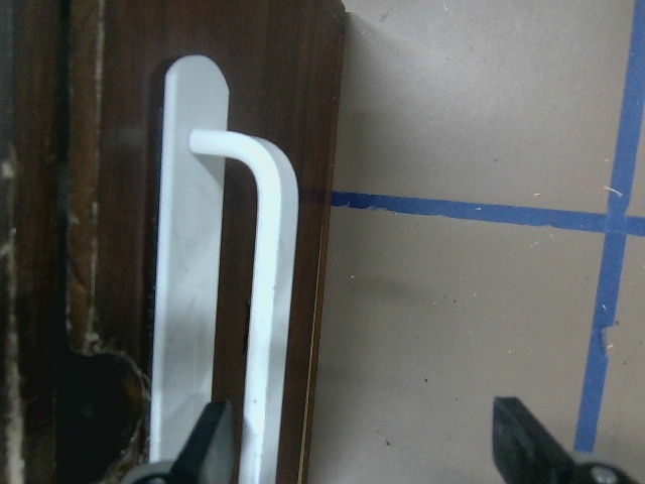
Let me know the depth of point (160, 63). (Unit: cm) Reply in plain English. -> The range from the camera to point (160, 63) is 12.7 cm.
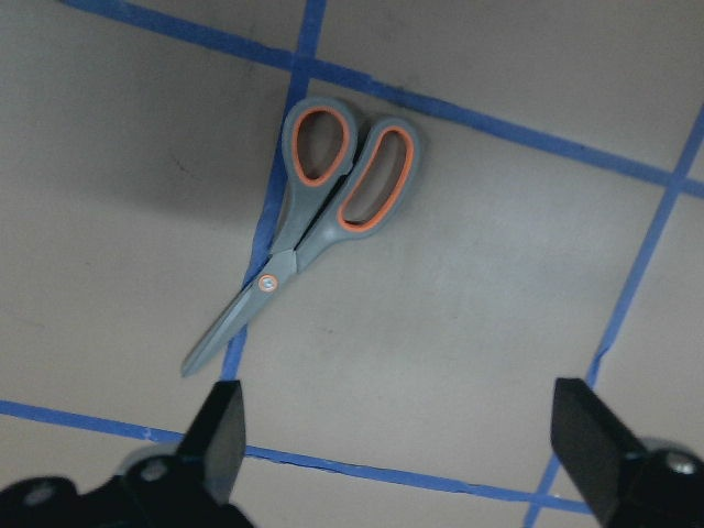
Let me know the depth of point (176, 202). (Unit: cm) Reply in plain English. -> The range from the camera to point (176, 202) is 29.4 cm.
